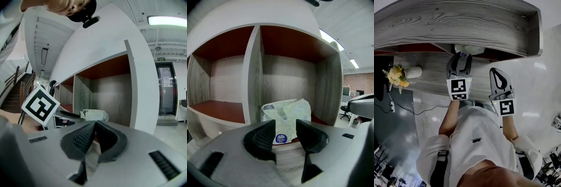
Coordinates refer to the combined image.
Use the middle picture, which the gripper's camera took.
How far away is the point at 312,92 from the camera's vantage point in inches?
9.42

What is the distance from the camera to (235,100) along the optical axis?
0.200 metres

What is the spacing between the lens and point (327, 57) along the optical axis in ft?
0.482

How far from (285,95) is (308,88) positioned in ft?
0.364

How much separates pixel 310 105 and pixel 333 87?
0.133 m

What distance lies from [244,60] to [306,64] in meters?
0.245

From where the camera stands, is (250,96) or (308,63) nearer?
(250,96)

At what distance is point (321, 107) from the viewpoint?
197mm

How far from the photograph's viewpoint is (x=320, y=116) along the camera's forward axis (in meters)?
0.193

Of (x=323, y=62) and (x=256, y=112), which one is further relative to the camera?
(x=323, y=62)

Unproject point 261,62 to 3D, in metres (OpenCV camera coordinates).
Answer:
(-0.059, -0.095, 0.156)

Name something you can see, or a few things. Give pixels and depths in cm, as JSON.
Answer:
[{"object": "divider", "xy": [252, 80], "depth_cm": 9.8}, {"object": "shelf", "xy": [329, 87], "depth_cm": 16.1}]

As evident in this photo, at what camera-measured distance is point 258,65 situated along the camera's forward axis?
0.131m

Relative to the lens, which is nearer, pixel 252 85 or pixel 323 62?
pixel 252 85

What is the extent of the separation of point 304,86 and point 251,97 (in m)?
0.213

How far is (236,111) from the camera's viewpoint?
0.421 ft

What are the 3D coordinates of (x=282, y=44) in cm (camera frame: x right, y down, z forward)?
(0.4, -14.8, 13.4)

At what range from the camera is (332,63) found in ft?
0.443
